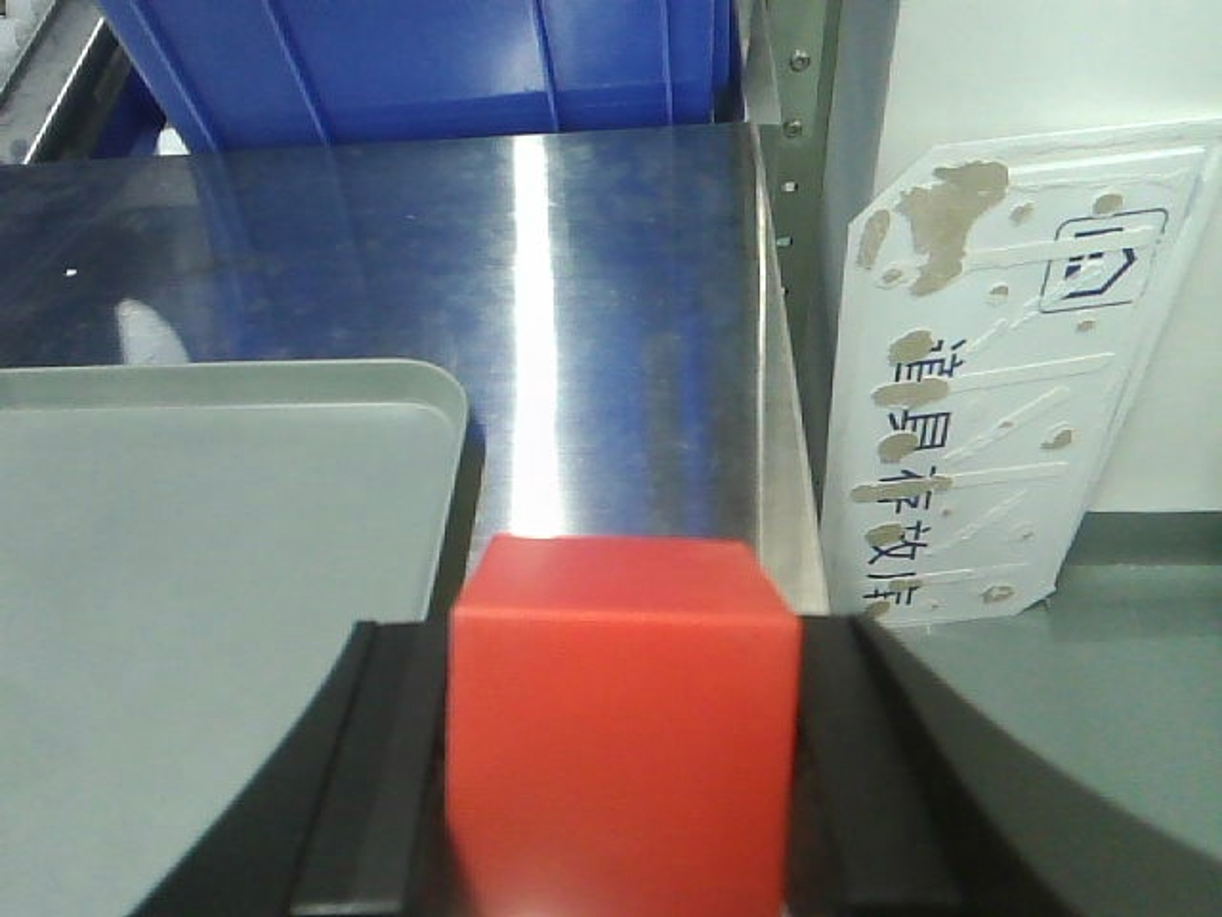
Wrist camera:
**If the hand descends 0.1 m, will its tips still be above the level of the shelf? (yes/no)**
yes

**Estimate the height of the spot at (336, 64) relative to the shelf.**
0.039 m

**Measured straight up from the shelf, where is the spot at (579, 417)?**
0.000 m

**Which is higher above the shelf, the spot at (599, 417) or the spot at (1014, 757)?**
the spot at (1014, 757)

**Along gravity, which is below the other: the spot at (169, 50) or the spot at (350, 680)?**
the spot at (169, 50)

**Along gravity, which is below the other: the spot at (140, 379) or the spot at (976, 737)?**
the spot at (140, 379)

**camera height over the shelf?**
0.270 m

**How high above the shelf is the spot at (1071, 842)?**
0.195 m

